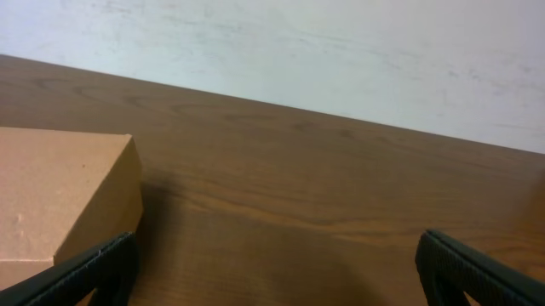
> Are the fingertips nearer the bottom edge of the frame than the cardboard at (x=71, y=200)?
yes
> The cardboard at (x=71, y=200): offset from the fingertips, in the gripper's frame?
left 128 mm, down 30 mm and forward 74 mm
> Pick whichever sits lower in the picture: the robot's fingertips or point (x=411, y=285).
point (x=411, y=285)
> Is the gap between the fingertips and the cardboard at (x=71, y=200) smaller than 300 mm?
yes
